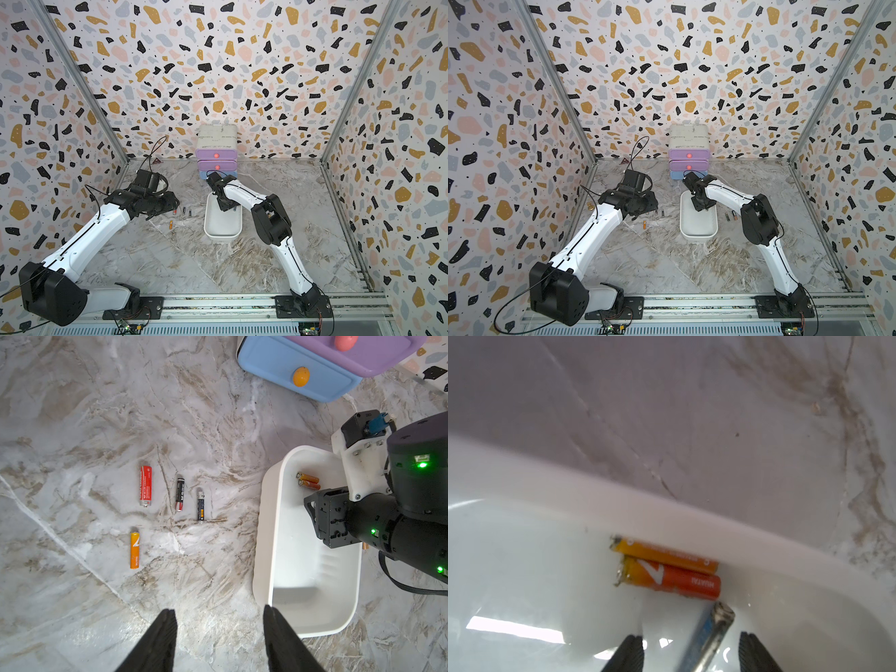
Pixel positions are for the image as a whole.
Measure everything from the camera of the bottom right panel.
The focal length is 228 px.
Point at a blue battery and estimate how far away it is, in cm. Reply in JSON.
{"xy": [704, 652], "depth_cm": 10.9}
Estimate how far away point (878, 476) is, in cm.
12.5
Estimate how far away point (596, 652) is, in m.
0.10
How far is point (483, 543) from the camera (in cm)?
7.8
